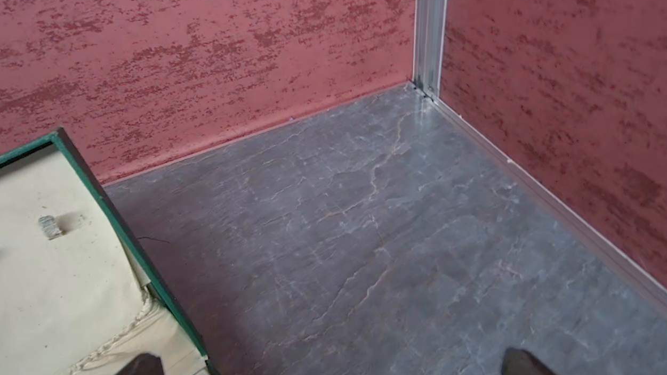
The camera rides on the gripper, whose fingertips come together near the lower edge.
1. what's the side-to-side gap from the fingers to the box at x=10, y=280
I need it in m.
left 0.183
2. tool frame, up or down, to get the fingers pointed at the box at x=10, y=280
down
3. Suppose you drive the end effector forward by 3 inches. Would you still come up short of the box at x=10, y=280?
Yes.
